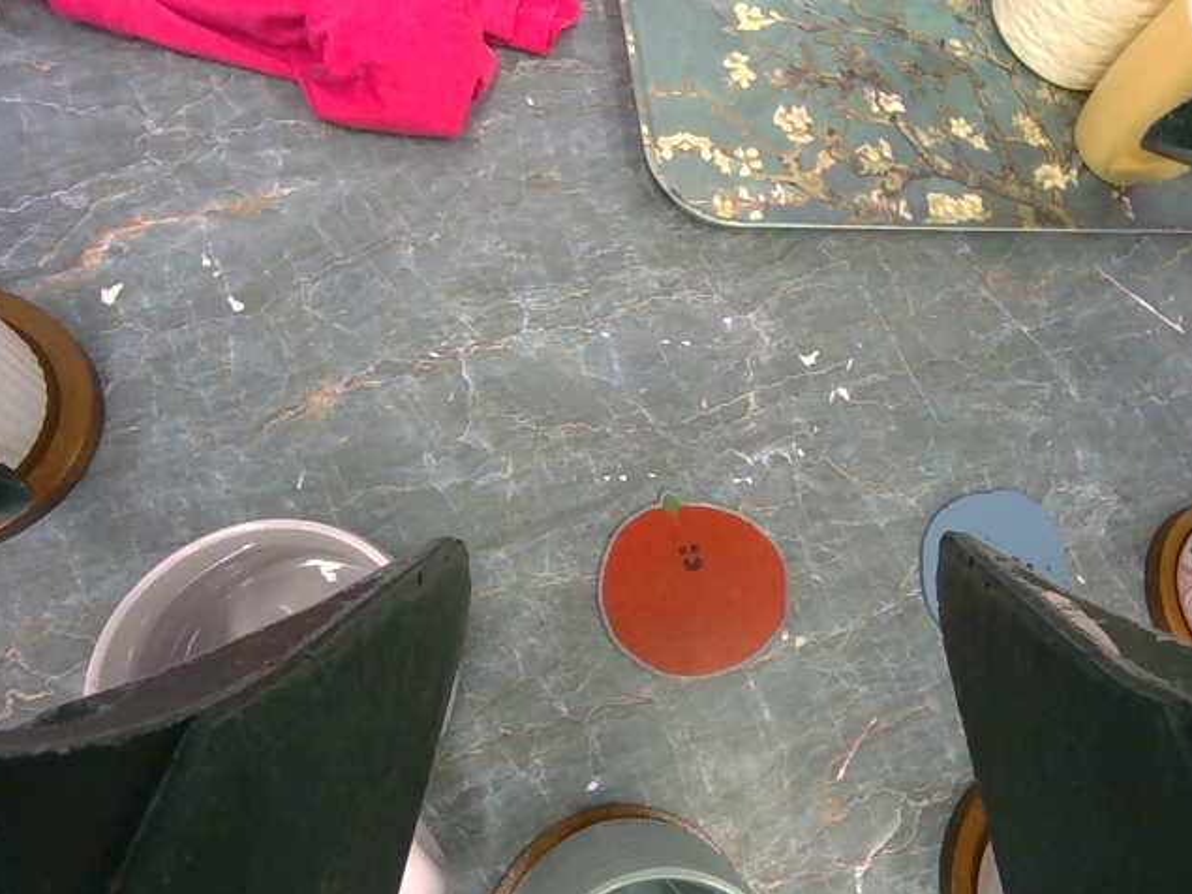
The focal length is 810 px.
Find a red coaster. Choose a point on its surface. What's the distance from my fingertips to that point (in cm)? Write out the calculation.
Where the fingertips would meet: pixel (698, 555), depth: about 14.9 cm
Red coaster: pixel (691, 585), depth: about 36.7 cm
Ahead = object depth - fingertip depth = 36.7 - 14.9 = 21.8 cm
Right of the fingertips: about -0.6 cm
Down from the fingertips: about 4.1 cm
Distance = sqrt(ahead^2 + right^2 + down^2) = sqrt(21.8^2 + (-0.6)^2 + 4.1^2) = 22.2 cm
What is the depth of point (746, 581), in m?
0.374
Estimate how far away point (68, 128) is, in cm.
35.4
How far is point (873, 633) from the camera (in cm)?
38.4
